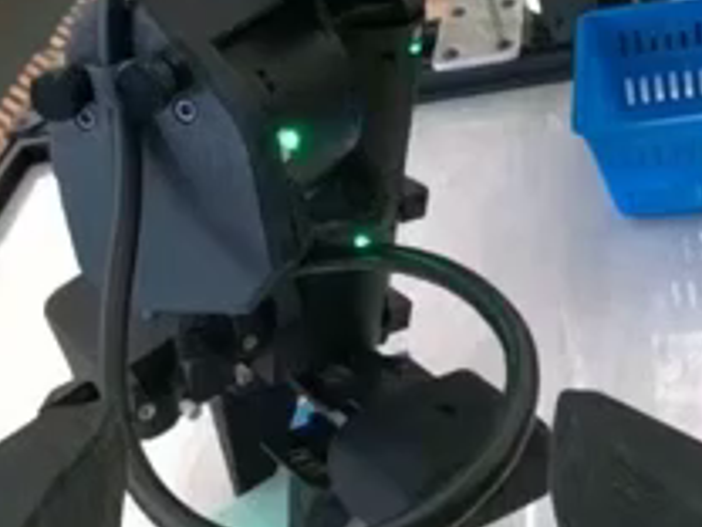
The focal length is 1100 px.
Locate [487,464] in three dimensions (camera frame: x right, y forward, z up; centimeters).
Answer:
(3.4, 28.7, -5.2)

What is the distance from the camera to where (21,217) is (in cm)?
65.9

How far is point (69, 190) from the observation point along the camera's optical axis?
0.863 feet

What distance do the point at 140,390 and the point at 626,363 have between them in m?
0.216

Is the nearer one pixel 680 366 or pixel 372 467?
pixel 372 467

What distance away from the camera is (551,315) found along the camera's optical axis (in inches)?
18.56

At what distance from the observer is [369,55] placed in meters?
0.302

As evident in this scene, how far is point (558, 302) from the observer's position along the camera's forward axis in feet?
1.561

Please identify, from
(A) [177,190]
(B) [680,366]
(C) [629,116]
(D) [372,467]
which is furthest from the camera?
(C) [629,116]

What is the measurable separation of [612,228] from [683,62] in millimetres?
105

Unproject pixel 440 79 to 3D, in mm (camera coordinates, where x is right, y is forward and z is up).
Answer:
(49, 631, 105)

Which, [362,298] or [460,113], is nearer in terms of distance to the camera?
[362,298]

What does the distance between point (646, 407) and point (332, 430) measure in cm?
14.3

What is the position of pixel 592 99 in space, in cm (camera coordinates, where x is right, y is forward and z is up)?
(10.9, 51.2, 7.5)

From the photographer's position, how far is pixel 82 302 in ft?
1.030

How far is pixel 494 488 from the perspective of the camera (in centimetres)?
29.1

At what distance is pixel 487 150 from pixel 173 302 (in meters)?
0.345

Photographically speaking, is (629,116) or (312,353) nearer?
(312,353)

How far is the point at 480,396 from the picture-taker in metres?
0.326

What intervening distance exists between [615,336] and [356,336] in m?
0.156

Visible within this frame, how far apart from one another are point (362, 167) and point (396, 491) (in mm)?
90

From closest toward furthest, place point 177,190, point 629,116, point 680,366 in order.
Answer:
point 177,190 → point 680,366 → point 629,116

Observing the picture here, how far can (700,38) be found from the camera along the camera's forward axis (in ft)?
1.790
